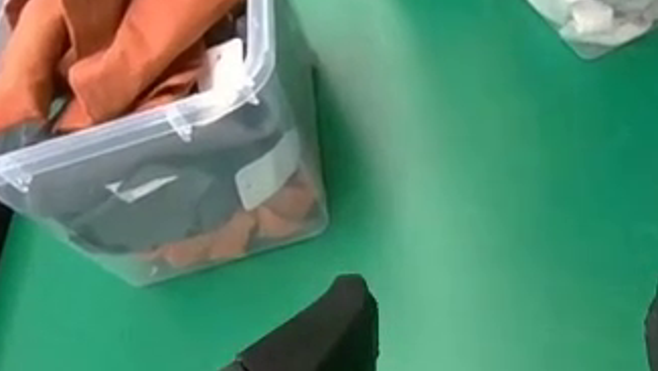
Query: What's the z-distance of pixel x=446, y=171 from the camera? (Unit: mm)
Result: About 454 millimetres
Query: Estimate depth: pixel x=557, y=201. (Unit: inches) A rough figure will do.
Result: About 16 inches
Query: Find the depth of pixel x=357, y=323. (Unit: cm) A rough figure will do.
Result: About 9 centimetres
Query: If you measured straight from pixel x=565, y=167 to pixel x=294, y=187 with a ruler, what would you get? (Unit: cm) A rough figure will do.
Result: About 18 centimetres
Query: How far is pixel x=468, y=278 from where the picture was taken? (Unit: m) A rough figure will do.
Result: About 0.40 metres
